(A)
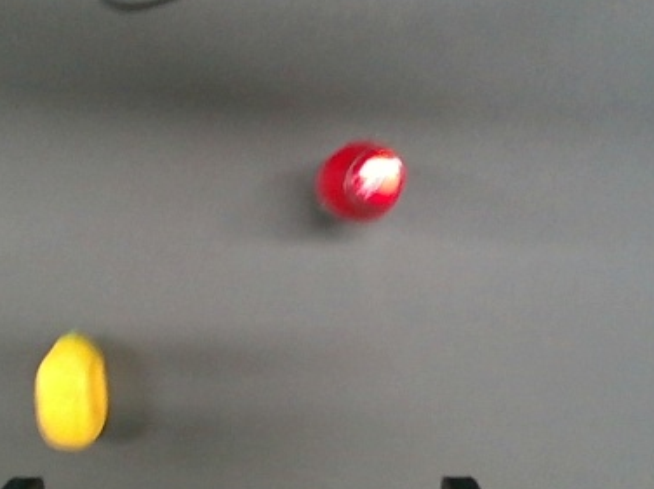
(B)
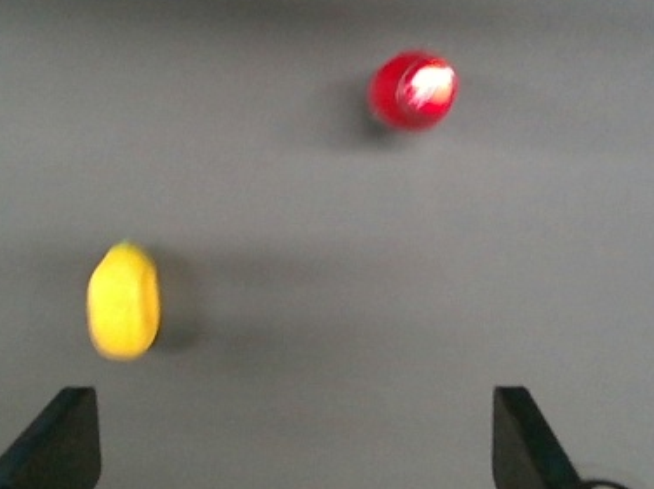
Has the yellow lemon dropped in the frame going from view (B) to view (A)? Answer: yes
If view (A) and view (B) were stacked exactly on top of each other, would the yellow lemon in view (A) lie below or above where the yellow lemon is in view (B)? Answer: below
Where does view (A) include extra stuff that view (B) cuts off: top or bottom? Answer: top
